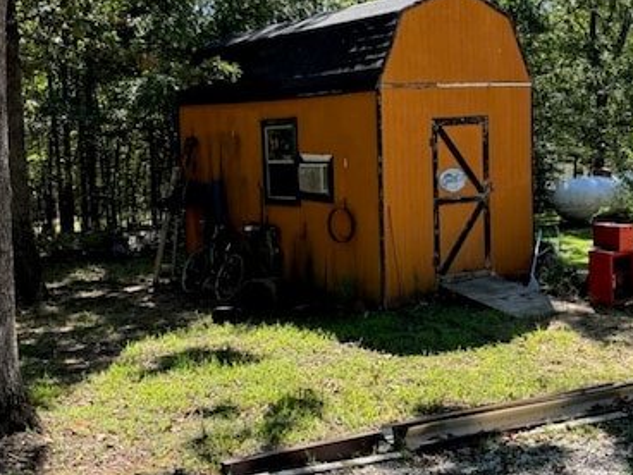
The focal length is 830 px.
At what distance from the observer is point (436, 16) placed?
9077mm

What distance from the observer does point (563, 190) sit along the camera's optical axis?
1667 centimetres

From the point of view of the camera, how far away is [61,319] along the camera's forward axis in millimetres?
9509

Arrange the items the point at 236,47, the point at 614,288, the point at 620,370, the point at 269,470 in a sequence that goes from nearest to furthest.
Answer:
the point at 269,470, the point at 620,370, the point at 614,288, the point at 236,47

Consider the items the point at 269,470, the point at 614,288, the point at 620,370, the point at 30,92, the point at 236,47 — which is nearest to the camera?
the point at 269,470

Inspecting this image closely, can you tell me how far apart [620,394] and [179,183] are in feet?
24.2

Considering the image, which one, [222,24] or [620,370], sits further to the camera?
[222,24]

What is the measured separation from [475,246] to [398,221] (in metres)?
1.24

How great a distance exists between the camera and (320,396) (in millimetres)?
6080

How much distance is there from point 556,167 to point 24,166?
12191 mm

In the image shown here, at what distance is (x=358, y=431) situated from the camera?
5.34 meters

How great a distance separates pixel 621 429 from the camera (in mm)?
5213

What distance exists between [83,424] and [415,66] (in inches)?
206

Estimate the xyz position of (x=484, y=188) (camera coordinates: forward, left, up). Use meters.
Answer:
(9.60, -1.96, 0.57)

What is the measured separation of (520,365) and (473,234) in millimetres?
3027

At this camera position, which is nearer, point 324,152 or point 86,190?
point 324,152

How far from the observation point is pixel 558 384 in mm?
6196

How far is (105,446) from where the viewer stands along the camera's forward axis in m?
5.25

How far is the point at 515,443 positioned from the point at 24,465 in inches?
115

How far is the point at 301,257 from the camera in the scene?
33.0 feet

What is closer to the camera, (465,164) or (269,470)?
(269,470)

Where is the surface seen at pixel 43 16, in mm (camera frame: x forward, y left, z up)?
(10078, 3342, 2711)

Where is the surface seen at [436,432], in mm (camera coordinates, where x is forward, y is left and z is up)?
(5117, -736, -1200)
